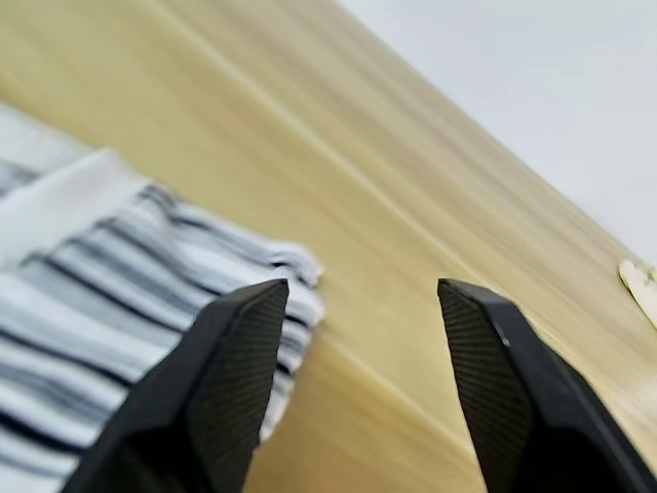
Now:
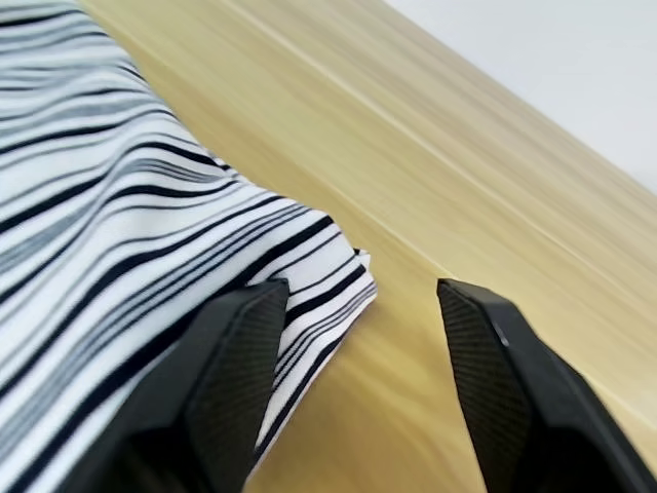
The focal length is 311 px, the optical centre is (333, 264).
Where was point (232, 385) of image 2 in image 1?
on the gripper
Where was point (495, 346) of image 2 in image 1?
on the gripper
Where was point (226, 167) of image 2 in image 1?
moved
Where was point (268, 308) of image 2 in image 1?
on the gripper
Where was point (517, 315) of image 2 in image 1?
on the gripper
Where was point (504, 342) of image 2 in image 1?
on the gripper
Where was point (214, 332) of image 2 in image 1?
on the gripper
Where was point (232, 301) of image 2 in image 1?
on the gripper
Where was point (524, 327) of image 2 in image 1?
on the gripper
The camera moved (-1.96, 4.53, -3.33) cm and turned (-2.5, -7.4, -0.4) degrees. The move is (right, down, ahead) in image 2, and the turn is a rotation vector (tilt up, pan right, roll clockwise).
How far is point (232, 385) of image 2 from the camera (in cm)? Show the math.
Same point in image 1: it moves with the camera, so can't triangulate
Depth by eye: about 6.5 cm
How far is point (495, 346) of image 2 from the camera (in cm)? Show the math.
Same point in image 1: it moves with the camera, so can't triangulate
Depth by eye: about 6.3 cm
